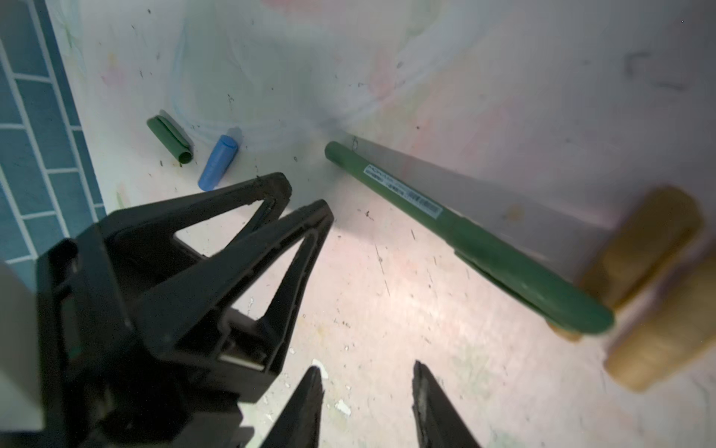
Is distance camera to the spot at (91, 82) smaller than 70 cm?
(A) No (B) Yes
B
whether the spot at (250, 194) is farther from the viewer than the spot at (643, 50)
(A) No (B) Yes
B
Please determine how far apart the spot at (250, 194) and the spot at (537, 173) are.
(A) 12.8 cm (B) 3.9 cm (C) 7.1 cm (D) 23.2 cm
A
For the spot at (537, 173) and the spot at (198, 55), which is farther from the camera?
(A) the spot at (537, 173) (B) the spot at (198, 55)
B
What distance separates the spot at (596, 244) from the camera?
(A) 3.7 cm (B) 5.9 cm (C) 9.5 cm
C
Camera distance of the spot at (309, 160)?
(A) 25.0 cm (B) 15.9 cm (C) 39.6 cm
B
